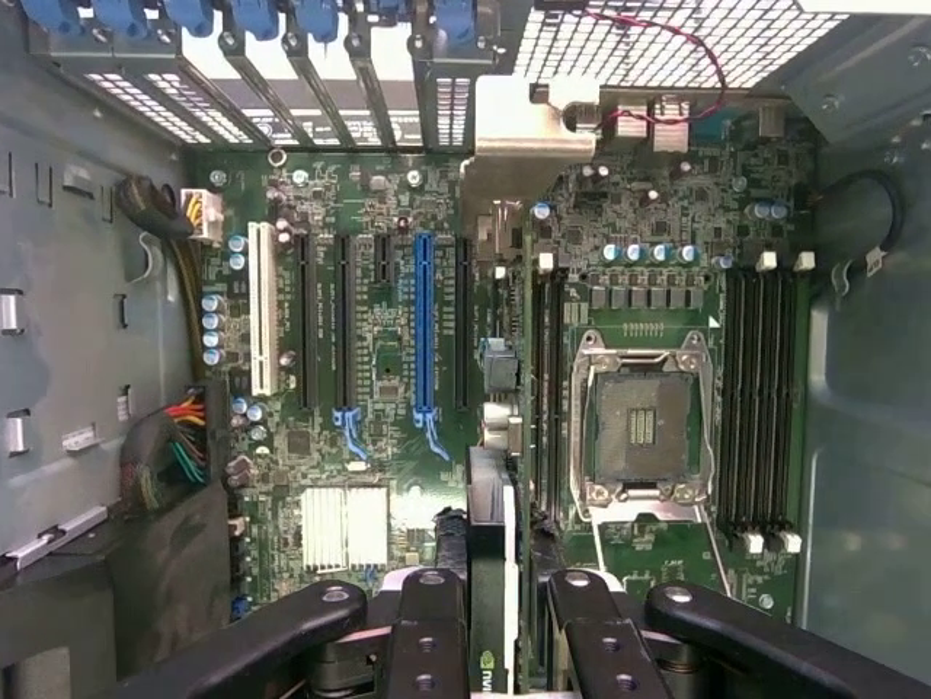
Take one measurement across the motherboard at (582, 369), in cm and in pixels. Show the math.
True size ~ 31.5 cm
Opposite edges: (205, 360), (803, 375)
Size in pixels = sqrt((803 - 205)**2 + (375 - 360)**2) = 598 px
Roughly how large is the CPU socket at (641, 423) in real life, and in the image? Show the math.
True size ~ 8.6 cm
Opposite edges: (641, 348), (641, 513)
Size in pixels = 513 - 348 = 165 px
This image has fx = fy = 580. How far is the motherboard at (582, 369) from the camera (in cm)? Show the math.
Distance = focal length * true size / size in pixels = 580 * 31.5 / 598 = 30.6 cm
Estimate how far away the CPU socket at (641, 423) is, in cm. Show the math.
Distance = focal length * true size / size in pixels = 580 * 8.6 / 165 = 30.2 cm
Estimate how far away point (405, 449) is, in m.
0.303
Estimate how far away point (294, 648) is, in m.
0.085
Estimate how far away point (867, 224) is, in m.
0.264
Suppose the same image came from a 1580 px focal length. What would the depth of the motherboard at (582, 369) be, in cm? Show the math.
Distance = focal length * true size / size in pixels = 1580 * 31.5 / 598 = 83.2 cm
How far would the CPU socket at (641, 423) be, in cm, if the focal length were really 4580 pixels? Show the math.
Distance = focal length * true size / size in pixels = 4580 * 8.6 / 165 = 238.7 cm
